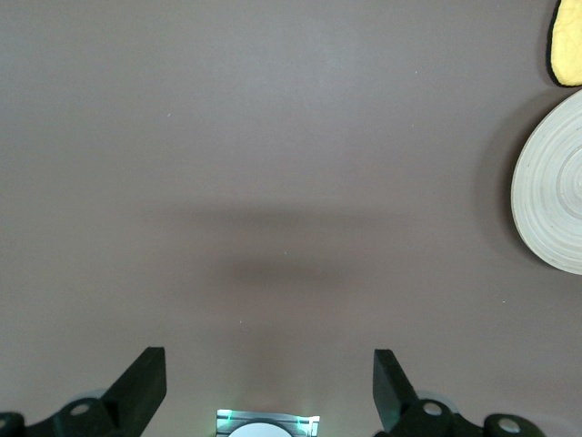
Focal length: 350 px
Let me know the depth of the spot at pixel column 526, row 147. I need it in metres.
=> about 0.506 m
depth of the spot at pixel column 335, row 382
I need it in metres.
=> about 0.654 m
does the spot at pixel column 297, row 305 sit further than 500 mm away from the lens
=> yes
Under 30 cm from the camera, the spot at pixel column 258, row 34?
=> no
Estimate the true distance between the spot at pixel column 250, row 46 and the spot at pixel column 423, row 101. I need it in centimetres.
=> about 26.6 cm
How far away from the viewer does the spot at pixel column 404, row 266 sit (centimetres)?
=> about 59.2 cm
